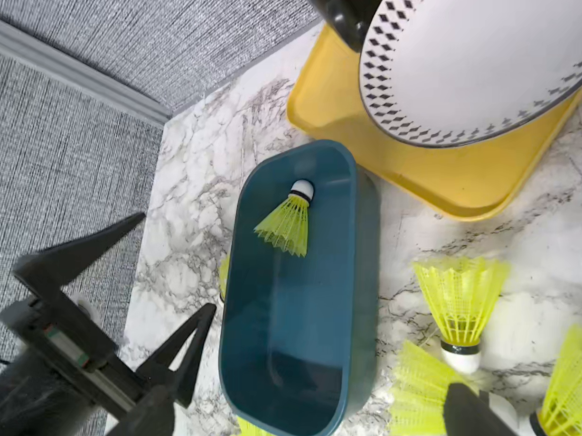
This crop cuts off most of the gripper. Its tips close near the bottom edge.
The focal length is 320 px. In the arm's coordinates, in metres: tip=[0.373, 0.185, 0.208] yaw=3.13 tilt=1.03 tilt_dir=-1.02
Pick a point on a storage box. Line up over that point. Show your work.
Storage box: pixel (286, 344)
Where the gripper would land: (486, 377)
Error right in the picture ≈ -0.200 m
Error up in the picture ≈ 0.023 m
Picture right, in the arm's axes = (cos(yaw), sin(yaw)) = (cos(3.13), sin(3.13)) = (-1.000, 0.012)
Picture up, in the arm's axes = (-sin(yaw), cos(yaw)) = (-0.012, -1.000)
Move = error right * picture right + error up * picture up = -0.200 * (-1.000, 0.012) + 0.023 * (-0.012, -1.000) = (0.200, -0.025) m
Goal = tip + move = (0.373, 0.185) + (0.200, -0.025) = (0.573, 0.160) m
Length of the move = sqrt(0.200^2 + (-0.025)^2) = 0.202 m
Lined up before moving (within 0.02 m)? 0.202 >= 0.02, so no
